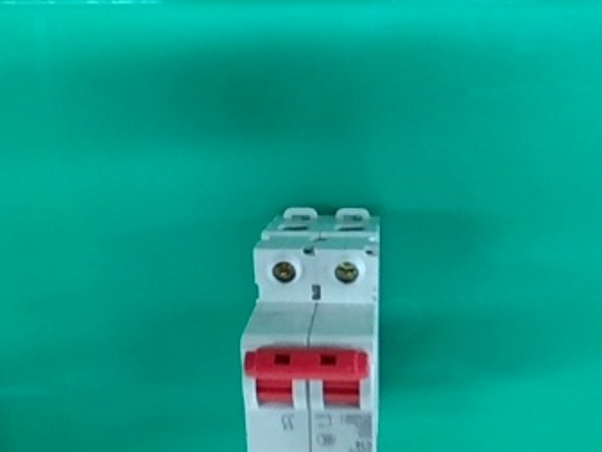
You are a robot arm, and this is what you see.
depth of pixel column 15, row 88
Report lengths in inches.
approx. 9.3 inches
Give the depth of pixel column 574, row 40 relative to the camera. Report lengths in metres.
approx. 0.208 metres
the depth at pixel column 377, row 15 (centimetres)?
approx. 21.4 centimetres
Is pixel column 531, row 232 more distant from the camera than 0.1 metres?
yes
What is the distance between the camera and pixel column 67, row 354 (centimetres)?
approx. 26.7 centimetres
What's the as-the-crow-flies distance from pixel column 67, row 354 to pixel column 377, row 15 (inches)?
approx. 6.5 inches
